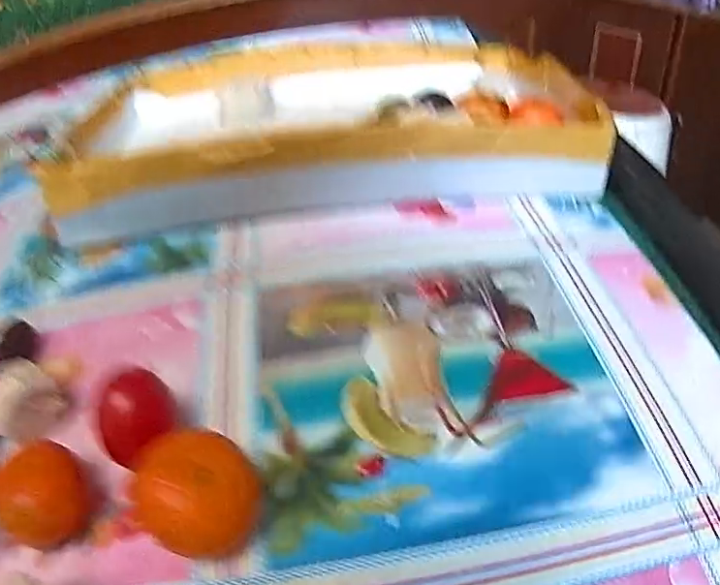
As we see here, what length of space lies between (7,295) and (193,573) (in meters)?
0.20

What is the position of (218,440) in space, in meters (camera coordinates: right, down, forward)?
(-0.039, 0.039, 0.157)

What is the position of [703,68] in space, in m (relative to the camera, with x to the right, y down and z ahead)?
(0.735, -0.556, 1.128)

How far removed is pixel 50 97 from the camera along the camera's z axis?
0.49 meters

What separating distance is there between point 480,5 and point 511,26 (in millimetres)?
91

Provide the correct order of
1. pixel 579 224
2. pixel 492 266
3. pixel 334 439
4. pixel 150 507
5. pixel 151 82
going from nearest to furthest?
pixel 150 507, pixel 334 439, pixel 492 266, pixel 579 224, pixel 151 82

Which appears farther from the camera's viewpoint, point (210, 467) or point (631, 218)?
point (631, 218)

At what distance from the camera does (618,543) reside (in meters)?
0.15

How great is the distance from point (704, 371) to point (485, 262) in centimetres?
10.3

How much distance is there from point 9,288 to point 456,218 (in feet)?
0.77

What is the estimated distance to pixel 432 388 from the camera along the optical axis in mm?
200

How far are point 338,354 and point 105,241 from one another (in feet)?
0.51

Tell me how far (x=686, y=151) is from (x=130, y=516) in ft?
4.70

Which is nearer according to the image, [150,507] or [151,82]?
[150,507]

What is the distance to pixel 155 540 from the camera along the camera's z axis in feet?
0.53

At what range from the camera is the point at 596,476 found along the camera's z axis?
166 millimetres

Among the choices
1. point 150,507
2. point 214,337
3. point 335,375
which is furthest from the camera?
point 214,337

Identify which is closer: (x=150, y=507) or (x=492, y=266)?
(x=150, y=507)

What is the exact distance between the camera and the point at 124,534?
0.16 m

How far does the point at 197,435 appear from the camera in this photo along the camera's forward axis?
6.15 inches

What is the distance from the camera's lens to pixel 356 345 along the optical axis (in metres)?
0.22

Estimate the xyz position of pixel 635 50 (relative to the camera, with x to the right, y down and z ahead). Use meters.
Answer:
(0.581, -0.578, 1.167)

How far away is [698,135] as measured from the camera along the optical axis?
4.036 feet
